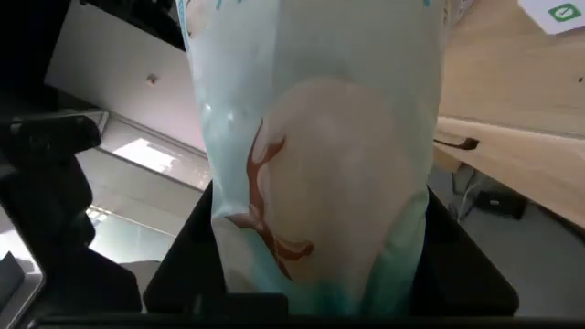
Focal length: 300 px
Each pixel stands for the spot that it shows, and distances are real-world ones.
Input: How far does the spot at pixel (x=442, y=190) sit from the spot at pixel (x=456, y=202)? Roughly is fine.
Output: roughly 14cm
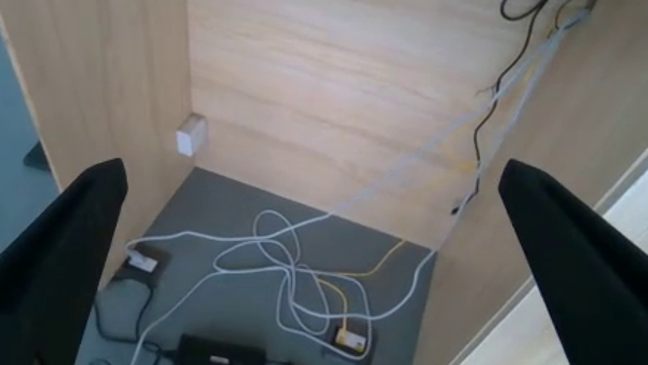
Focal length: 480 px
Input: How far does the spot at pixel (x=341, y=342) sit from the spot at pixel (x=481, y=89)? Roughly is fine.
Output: roughly 67cm
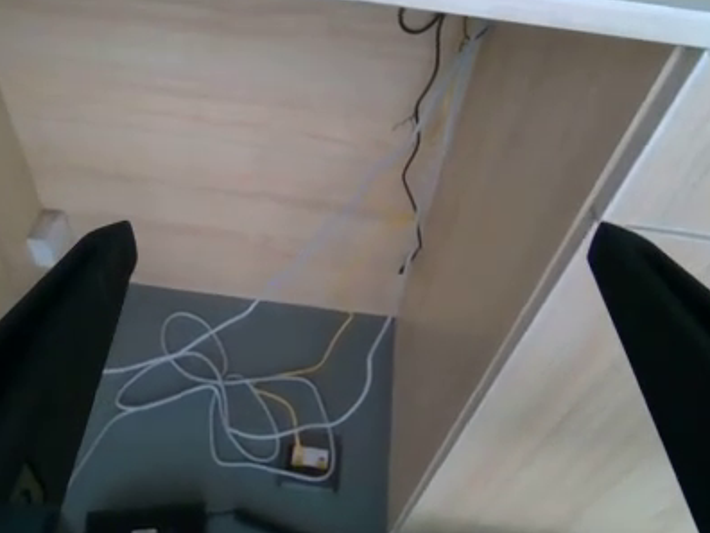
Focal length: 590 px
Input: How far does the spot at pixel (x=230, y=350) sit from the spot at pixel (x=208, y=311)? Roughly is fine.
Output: roughly 11cm
